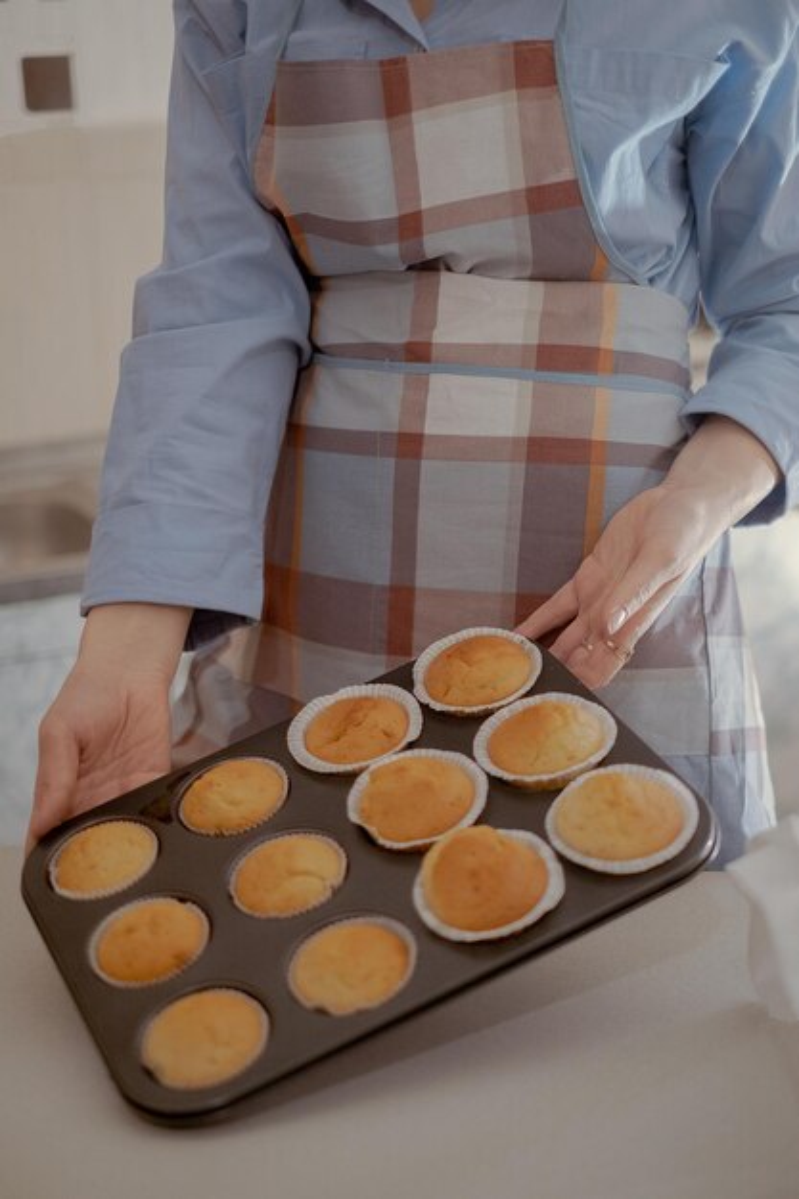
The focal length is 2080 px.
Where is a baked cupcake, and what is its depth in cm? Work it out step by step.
Position in the image: (623, 818)
Opposite edges: (547, 828), (698, 811)
Apparent size = sqrt((698 - 547)**2 + (828 - 811)**2) = 152 px
True size ~ 7.5 cm
Depth = focal length * true size / apparent size = 2080 * 7.5 / 152 = 102.6 cm
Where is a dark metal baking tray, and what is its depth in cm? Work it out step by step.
Position in the image: (276, 937)
Opposite edges: (64, 977), (702, 805)
Apparent size = sqrt((702 - 64)**2 + (977 - 805)**2) = 661 px
True size ~ 31.7 cm
Depth = focal length * true size / apparent size = 2080 * 31.7 / 661 = 99.8 cm
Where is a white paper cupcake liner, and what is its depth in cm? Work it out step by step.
Position in the image: (627, 862)
Opposite edges: (548, 837), (698, 809)
Apparent size = sqrt((698 - 548)**2 + (837 - 809)**2) = 153 px
True size ~ 7.5 cm
Depth = focal length * true size / apparent size = 2080 * 7.5 / 153 = 102.0 cm
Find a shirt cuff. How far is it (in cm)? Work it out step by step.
Position in the image: (177, 565)
Opposite edges: (92, 546), (261, 583)
Apparent size = sqrt((261 - 92)**2 + (583 - 546)**2) = 173 px
True size ~ 10.3 cm
Depth = focal length * true size / apparent size = 2080 * 10.3 / 173 = 123.8 cm
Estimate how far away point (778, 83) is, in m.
1.22
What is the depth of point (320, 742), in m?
1.11
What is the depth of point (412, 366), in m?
1.27
